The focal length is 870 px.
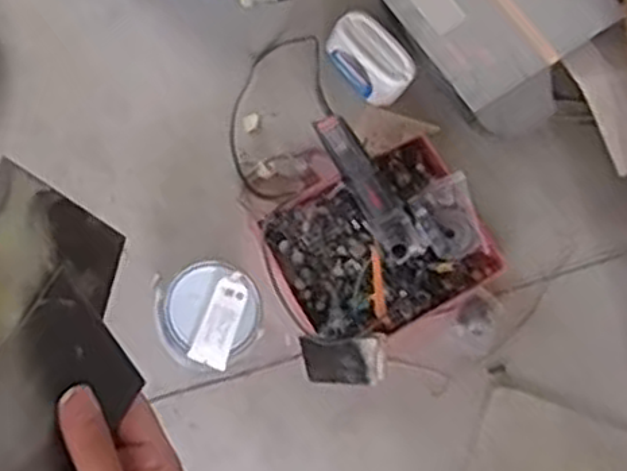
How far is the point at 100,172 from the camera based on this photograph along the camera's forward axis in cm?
143.6

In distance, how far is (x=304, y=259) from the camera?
1.454 m

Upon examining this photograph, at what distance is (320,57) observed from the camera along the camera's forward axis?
59.76 inches

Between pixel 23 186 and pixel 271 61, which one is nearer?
pixel 23 186

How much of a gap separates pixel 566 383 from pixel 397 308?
11.66 inches

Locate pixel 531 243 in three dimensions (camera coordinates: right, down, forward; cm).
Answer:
(35.2, 0.9, 153.7)

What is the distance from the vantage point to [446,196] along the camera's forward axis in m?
1.489

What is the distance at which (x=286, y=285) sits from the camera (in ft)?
4.727

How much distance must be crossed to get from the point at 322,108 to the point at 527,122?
1.075 feet

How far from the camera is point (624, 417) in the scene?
4.910ft

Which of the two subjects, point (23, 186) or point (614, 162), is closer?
point (23, 186)

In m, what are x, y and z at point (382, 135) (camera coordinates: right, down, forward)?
(0.112, -0.173, 1.530)

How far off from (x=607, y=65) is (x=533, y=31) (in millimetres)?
126

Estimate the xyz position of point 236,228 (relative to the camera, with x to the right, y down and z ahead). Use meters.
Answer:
(-0.129, -0.012, 1.434)

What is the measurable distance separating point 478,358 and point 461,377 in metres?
0.042

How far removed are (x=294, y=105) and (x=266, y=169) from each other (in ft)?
0.399

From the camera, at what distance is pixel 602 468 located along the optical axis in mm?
1483

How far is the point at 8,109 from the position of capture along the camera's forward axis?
1.415 m

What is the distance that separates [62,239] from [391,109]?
46.00 inches

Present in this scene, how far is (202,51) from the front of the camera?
150.1cm

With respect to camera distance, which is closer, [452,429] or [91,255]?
[91,255]
